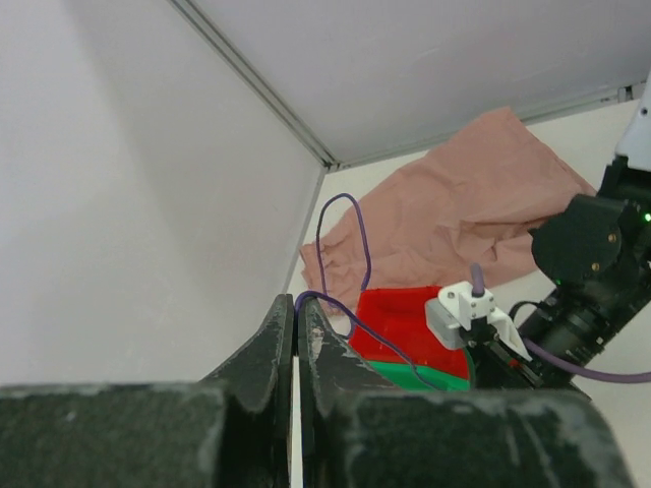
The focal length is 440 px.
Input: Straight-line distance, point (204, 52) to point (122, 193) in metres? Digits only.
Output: 0.367
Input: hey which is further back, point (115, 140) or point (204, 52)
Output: point (204, 52)
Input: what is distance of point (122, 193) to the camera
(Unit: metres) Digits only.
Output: 0.730
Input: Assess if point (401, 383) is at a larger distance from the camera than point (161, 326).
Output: nope
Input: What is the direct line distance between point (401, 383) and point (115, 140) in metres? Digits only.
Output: 0.610
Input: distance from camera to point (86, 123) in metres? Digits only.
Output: 0.695
